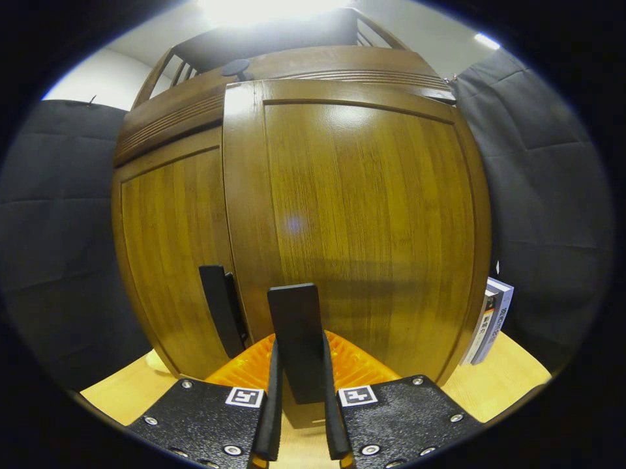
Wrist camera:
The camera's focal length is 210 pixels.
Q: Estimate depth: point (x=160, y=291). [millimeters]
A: 238 mm
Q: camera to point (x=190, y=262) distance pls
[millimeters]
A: 229 mm
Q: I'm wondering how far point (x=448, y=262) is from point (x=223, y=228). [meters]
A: 0.262 m
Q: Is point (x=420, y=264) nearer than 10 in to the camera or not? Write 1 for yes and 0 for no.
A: 1
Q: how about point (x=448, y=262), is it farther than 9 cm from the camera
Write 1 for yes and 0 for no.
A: 1
